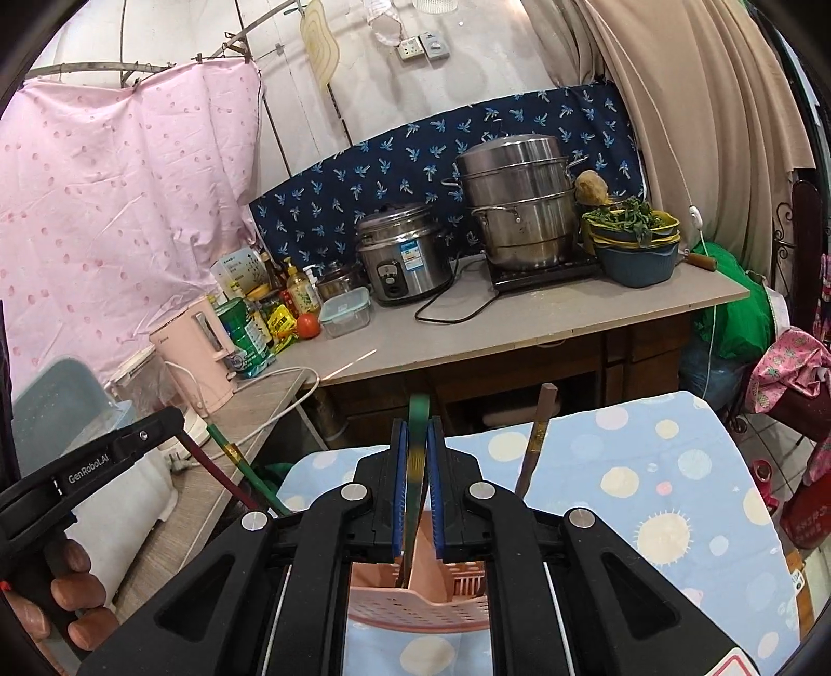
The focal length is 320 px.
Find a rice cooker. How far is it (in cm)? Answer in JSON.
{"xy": [402, 249], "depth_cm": 83.5}
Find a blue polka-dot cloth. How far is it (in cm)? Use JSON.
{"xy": [656, 466], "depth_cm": 29.0}
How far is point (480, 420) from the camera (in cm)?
110.8
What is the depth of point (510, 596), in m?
0.04
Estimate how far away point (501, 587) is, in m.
0.05
